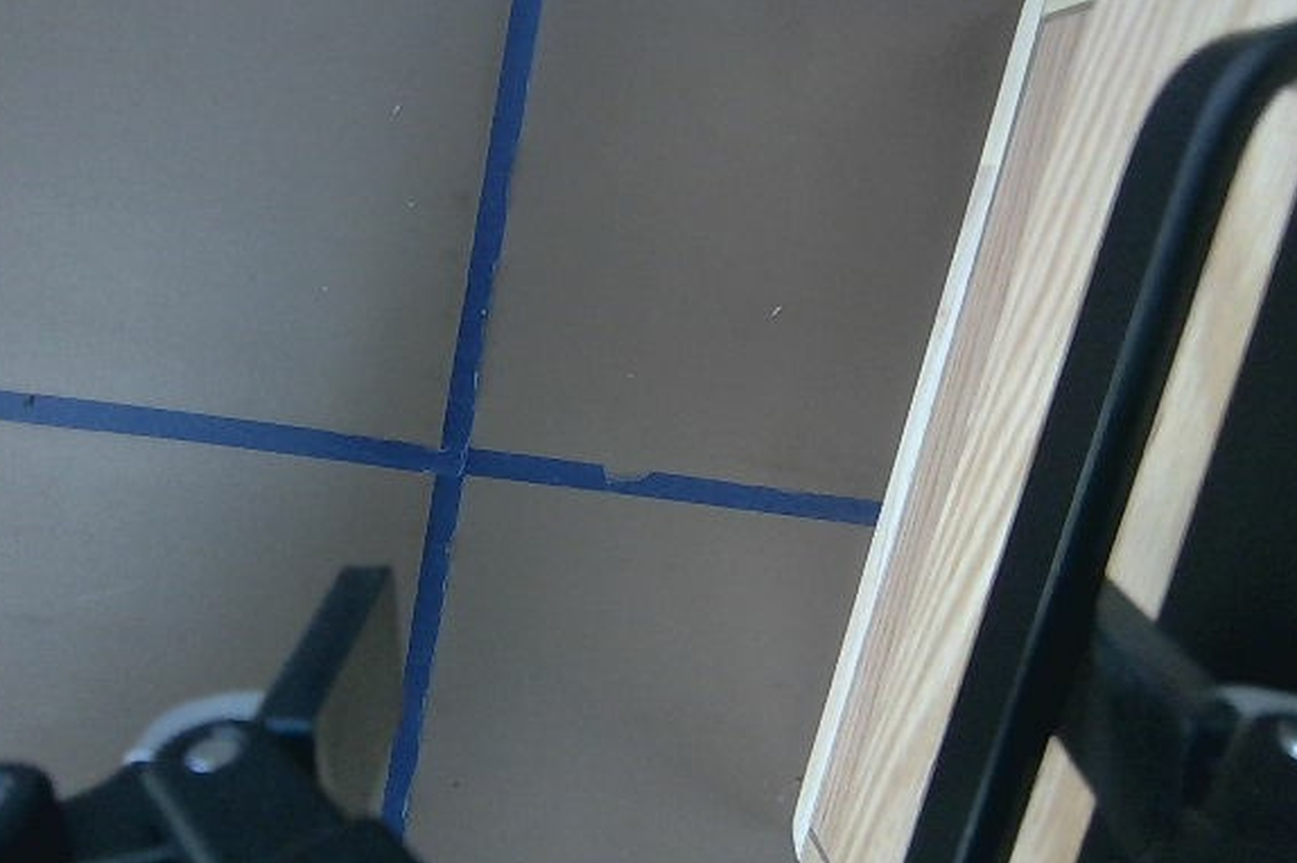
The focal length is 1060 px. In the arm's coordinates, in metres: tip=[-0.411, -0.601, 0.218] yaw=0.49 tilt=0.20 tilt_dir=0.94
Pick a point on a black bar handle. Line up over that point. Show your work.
Black bar handle: at (1094, 477)
Where the gripper would land: (575, 374)
Gap right in the picture: about 0.036 m
Gap up in the picture: about 0.026 m (measured parallel to the ground, though from here the point appears below the landing spot)
Picture right, in the arm's axes = (cos(yaw), sin(yaw)) = (cos(0.49), sin(0.49)) = (0.882, 0.471)
Picture up, in the arm's axes = (-sin(yaw), cos(yaw)) = (-0.471, 0.882)
Move = gap right * picture right + gap up * picture up = 0.036 * (0.882, 0.471) + 0.026 * (-0.471, 0.882) = (0.020, 0.040) m
Goal = tip + move = (-0.411, -0.601) + (0.020, 0.040) = (-0.391, -0.561) m
Length of the move = sqrt(0.020^2 + 0.040^2) = 0.045 m
Lined up to begin with (within 0.02 m)? 0.045 >= 0.02, so no
